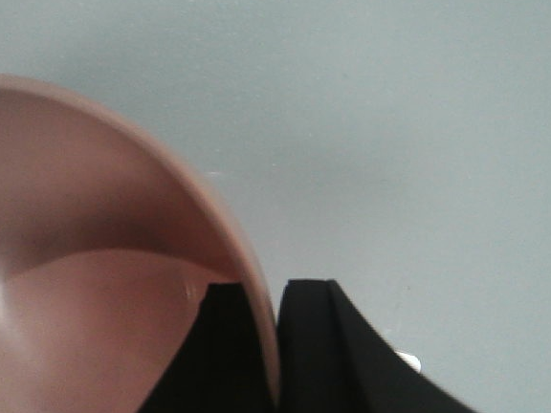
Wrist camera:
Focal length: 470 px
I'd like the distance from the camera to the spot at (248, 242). Estimated at 234 millimetres.
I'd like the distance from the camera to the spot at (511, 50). Estimated at 246 millimetres.
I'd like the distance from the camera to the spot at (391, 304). Estimated at 241 millimetres.
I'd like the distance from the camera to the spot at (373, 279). Estimated at 242 millimetres.
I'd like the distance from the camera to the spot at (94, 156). Estimated at 129 millimetres.
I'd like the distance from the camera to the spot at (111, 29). Estimated at 249 millimetres.
